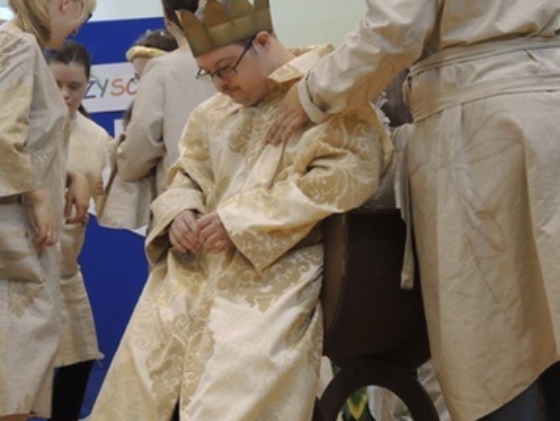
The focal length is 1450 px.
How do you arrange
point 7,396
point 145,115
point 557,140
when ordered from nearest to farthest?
point 557,140 < point 7,396 < point 145,115

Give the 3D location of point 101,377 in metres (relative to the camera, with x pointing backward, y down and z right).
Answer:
(-6.82, 0.79, -0.84)

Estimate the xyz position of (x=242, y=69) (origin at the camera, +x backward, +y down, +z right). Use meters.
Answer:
(-3.16, -0.31, -0.08)

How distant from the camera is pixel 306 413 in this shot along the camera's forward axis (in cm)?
295

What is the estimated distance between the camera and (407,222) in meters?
3.07

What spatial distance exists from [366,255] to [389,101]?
1.20 metres

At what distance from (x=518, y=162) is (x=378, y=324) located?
47 centimetres

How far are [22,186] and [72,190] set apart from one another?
55cm

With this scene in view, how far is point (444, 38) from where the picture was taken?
2.99 metres

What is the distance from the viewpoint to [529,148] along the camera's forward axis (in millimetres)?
2880

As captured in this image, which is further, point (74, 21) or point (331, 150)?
point (74, 21)

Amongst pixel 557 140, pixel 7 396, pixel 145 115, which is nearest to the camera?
pixel 557 140

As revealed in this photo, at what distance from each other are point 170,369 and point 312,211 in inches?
17.7

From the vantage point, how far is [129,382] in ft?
10.1

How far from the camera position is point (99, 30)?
6970mm

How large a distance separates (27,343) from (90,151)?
1.24 m

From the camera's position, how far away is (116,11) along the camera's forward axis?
7498 mm

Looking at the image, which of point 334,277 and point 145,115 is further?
point 145,115

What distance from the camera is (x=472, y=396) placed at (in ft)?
9.56

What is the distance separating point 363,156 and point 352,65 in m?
0.22

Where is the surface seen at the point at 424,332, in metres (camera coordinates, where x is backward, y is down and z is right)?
(-3.21, 0.27, 0.32)

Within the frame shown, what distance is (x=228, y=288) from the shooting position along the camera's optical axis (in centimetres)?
304

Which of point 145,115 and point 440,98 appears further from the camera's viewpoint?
point 145,115
